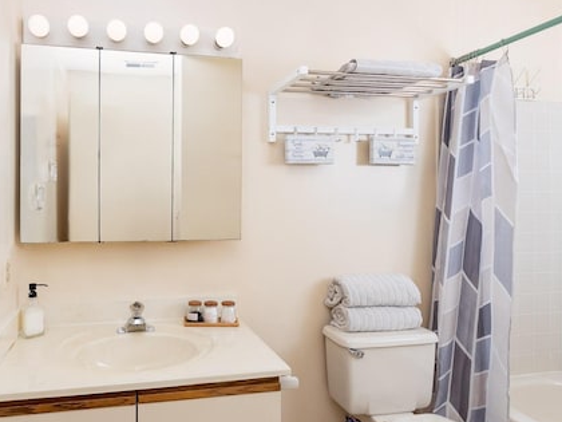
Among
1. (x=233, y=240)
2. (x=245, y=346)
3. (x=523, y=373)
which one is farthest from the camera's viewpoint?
(x=523, y=373)

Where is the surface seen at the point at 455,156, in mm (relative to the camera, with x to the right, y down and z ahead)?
(762, -242, 2130)

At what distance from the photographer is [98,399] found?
4.12ft

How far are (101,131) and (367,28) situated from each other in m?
1.28

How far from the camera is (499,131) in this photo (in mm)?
2097

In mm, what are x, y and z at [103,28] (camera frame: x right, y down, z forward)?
(-706, -724, 1801)

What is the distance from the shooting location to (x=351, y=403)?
1911 millimetres

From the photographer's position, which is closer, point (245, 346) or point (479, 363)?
point (245, 346)

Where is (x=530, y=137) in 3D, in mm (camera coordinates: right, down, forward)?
(1254, -373, 2479)

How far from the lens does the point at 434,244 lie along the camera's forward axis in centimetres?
225

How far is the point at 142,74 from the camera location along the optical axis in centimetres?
177

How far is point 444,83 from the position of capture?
2049 mm

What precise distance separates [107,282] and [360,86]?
1.32 meters

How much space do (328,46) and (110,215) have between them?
47.5 inches

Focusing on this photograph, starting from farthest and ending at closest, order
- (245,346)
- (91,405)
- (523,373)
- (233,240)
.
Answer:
(523,373) → (233,240) → (245,346) → (91,405)

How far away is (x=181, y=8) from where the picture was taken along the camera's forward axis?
1.91 meters

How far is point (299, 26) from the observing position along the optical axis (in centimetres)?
207

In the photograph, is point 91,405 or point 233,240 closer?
point 91,405

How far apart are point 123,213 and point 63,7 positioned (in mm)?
850

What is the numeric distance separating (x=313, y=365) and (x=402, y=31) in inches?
62.4

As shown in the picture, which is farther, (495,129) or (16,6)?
(495,129)

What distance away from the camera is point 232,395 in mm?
1385

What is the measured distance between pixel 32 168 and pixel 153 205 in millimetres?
454
